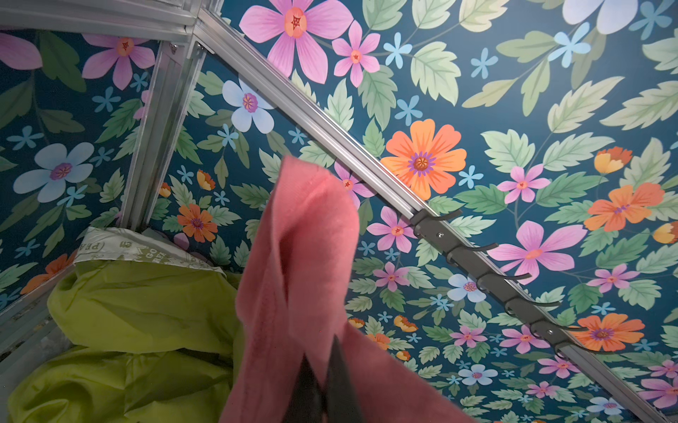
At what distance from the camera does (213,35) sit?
0.298m

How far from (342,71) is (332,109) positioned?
0.047m

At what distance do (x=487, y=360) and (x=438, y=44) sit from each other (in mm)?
638

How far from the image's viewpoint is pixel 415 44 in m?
0.283

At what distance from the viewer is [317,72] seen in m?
0.317

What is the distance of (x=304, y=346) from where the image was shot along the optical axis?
0.073 m

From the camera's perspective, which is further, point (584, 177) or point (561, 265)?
point (561, 265)

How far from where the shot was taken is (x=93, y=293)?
31.7cm

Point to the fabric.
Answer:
(304, 256)

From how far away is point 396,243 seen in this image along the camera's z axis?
1.444 feet

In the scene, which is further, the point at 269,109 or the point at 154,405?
the point at 269,109

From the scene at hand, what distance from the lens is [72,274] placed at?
34.3cm

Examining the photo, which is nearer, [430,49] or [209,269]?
[430,49]

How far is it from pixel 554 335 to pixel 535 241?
0.187 m

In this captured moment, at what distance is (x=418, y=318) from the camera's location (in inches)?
20.90

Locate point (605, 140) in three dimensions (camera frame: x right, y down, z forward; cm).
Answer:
(35.1, -8.7, 29.7)

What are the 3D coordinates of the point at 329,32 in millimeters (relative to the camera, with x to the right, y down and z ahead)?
(4, -211, 293)

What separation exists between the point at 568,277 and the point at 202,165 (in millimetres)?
668
